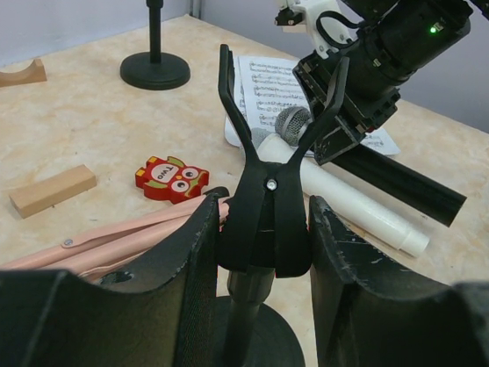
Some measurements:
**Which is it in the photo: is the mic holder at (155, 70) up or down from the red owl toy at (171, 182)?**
up

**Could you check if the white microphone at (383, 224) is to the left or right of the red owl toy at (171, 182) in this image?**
right

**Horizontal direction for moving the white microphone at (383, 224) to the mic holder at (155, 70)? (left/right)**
left

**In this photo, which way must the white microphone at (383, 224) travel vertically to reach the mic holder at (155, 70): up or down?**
up

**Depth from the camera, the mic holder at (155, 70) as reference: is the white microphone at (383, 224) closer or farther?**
closer

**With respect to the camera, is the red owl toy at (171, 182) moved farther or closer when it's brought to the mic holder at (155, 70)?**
farther

